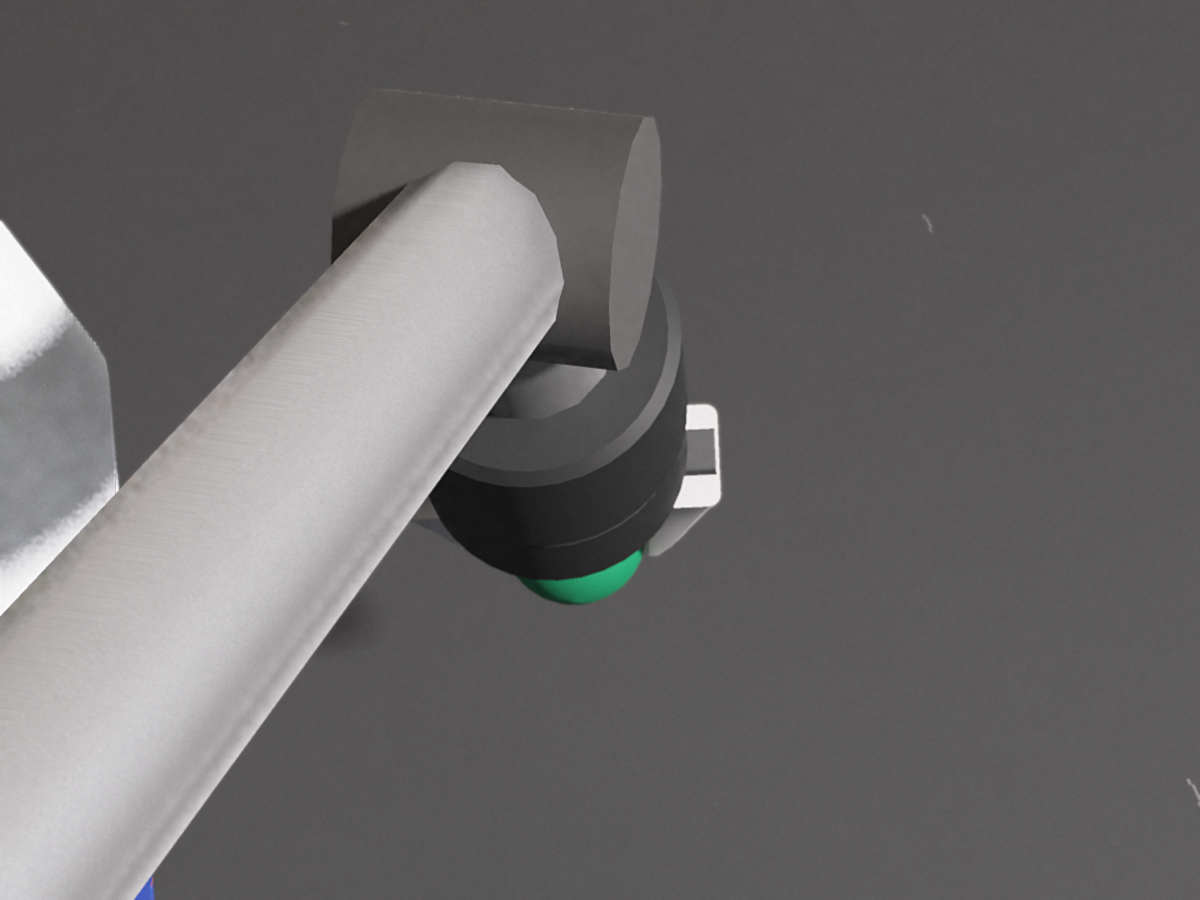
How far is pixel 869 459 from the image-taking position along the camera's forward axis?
1.106m

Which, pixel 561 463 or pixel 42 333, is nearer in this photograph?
pixel 42 333

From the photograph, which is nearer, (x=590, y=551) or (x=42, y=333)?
(x=42, y=333)

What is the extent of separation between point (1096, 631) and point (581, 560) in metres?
0.279

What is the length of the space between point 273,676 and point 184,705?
0.107 ft

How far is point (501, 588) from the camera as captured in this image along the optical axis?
1.034m

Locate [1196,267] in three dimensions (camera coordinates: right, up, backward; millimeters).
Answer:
(241, 74, -1232)

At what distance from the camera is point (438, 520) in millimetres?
835

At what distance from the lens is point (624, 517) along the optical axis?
77.4cm

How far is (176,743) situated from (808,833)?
0.496 metres

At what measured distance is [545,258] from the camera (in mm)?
629

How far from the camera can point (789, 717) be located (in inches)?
38.36

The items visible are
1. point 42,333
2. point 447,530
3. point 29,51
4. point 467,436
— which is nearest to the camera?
point 467,436

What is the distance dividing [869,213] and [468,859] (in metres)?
0.445

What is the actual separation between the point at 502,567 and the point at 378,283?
23.9 cm

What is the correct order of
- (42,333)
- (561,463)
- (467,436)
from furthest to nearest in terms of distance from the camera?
(561,463), (42,333), (467,436)

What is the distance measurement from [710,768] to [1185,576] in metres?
0.198

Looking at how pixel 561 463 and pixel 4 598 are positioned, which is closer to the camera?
pixel 4 598

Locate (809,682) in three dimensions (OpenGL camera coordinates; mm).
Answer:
(68, -75, -990)

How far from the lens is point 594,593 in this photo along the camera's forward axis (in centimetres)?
88.9

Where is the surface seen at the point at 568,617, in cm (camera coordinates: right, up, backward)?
(-1.1, -5.6, -102.0)

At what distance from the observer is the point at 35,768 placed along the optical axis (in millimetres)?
422

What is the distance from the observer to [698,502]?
2.714ft
